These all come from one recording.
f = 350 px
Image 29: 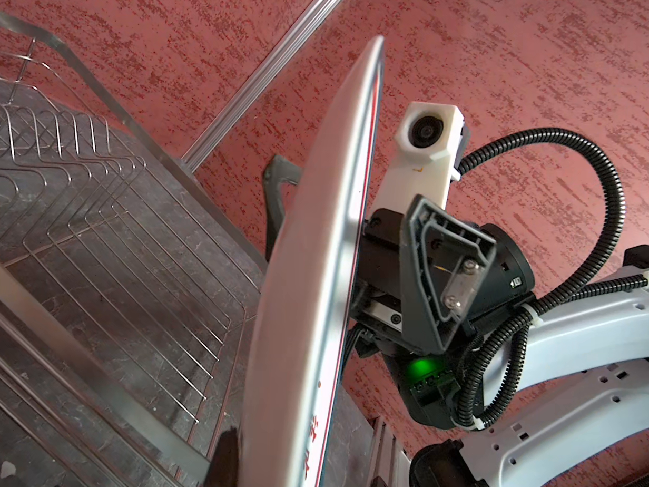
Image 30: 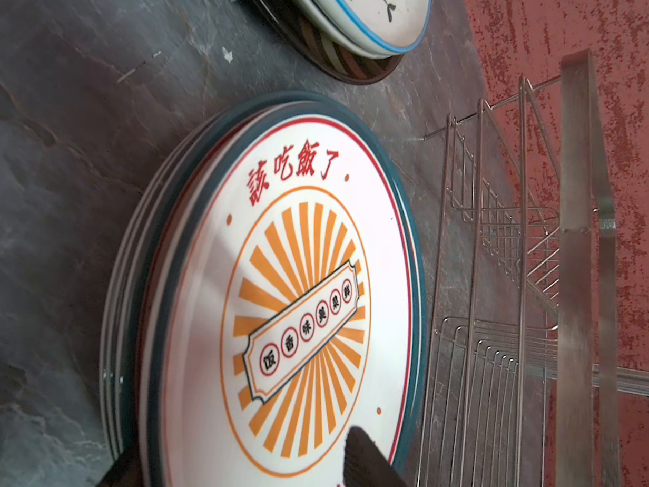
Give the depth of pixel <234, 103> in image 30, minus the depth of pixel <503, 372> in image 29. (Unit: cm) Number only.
-15.4
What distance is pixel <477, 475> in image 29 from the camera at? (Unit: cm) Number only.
41.7
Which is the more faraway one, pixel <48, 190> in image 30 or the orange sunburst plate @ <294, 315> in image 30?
orange sunburst plate @ <294, 315> in image 30
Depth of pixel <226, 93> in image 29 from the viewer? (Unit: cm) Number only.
83.9
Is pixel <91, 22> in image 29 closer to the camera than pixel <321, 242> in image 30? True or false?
false
